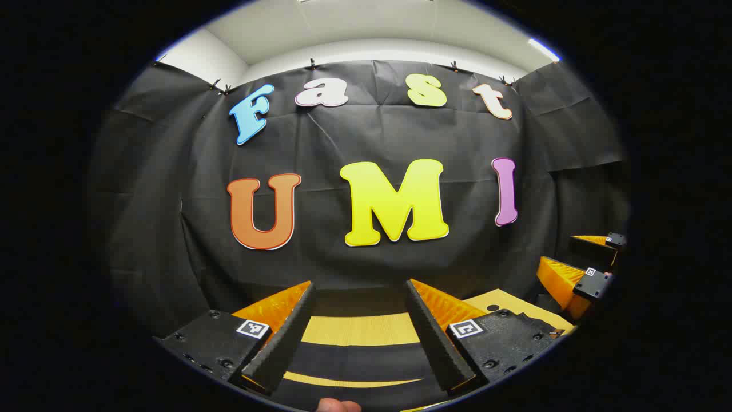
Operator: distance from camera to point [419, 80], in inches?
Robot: Approximately 21.6 inches.
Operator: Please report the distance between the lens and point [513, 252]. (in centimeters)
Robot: Approximately 52.8 centimeters.
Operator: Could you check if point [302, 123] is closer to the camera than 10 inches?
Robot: Nope.
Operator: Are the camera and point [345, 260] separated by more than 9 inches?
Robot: Yep.
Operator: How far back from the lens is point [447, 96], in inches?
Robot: Approximately 21.9 inches.
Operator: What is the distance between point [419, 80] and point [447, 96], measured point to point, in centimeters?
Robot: Approximately 13.6 centimeters.
